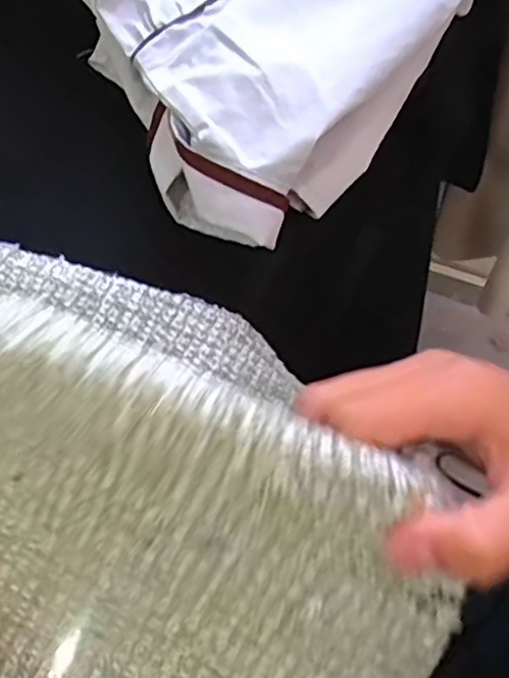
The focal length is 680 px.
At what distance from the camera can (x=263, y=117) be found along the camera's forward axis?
0.315 metres

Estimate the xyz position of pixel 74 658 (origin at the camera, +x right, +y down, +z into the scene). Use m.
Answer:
(-0.065, 0.113, 0.257)

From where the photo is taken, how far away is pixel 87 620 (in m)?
0.256

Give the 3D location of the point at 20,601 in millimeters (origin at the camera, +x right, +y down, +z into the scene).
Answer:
(-85, 93, 255)

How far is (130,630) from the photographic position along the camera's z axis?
25.5 cm

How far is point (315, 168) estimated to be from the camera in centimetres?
33.9

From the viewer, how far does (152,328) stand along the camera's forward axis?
1.038ft

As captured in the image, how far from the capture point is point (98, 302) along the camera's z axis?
31.8 cm

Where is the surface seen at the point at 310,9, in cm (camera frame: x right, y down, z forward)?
(2.9, -17.3, 34.1)

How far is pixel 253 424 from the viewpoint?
0.630ft

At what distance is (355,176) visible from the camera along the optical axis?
355 mm

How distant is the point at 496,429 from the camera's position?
20.5 centimetres
